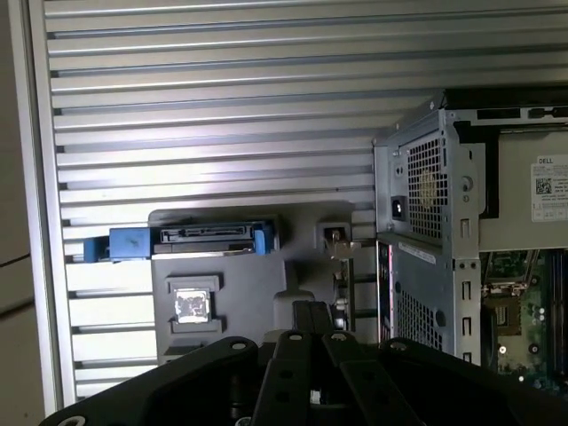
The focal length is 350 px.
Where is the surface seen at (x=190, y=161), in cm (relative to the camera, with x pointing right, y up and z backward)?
(-10.1, 6.0, -37.5)

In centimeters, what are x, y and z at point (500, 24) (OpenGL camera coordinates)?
(23.1, 20.6, -37.1)

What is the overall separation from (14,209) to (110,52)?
1.088m

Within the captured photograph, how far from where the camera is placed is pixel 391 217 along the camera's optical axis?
0.359 m

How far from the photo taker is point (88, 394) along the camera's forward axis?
38.6 cm

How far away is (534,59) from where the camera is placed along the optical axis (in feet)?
1.222

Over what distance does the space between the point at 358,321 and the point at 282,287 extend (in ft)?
0.304

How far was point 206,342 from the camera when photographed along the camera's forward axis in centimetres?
37.4

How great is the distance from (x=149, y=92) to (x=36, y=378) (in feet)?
4.231

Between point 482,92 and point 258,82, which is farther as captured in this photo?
point 258,82

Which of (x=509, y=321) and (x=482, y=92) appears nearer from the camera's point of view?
(x=482, y=92)

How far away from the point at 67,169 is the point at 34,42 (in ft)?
0.450

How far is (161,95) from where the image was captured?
37.2cm

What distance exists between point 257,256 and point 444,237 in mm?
202

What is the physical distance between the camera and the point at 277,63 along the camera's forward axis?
37.1 centimetres

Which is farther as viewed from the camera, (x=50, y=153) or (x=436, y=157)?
(x=50, y=153)

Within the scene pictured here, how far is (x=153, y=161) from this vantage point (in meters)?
0.375

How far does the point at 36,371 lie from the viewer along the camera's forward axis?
3.919 feet

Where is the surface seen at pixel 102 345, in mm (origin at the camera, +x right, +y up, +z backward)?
(-201, -142, -384)

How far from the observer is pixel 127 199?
377mm

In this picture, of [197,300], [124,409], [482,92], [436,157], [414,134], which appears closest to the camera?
[124,409]

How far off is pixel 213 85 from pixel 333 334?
1.048 ft

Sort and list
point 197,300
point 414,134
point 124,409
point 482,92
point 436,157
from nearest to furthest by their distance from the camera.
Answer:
1. point 124,409
2. point 482,92
3. point 436,157
4. point 414,134
5. point 197,300
